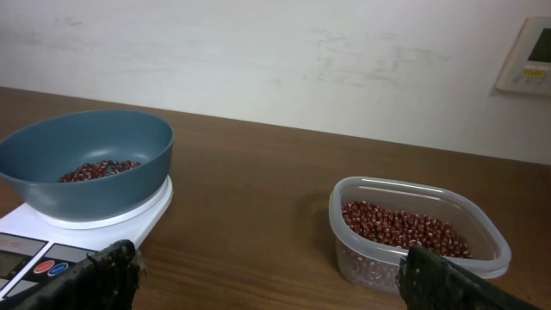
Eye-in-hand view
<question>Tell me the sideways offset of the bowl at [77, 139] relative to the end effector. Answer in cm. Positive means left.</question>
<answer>25.4</answer>
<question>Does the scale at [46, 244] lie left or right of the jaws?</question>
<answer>left</answer>
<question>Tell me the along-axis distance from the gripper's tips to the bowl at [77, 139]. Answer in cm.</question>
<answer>26.0</answer>
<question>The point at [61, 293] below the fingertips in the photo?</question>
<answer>yes</answer>
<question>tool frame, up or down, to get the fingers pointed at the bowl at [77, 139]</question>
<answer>down</answer>
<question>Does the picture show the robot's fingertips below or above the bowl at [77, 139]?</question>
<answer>below</answer>
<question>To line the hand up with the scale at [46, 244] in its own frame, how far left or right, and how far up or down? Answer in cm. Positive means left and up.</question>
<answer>22.7, -12.5</answer>
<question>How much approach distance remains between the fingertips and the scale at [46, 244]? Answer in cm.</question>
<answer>14.1</answer>
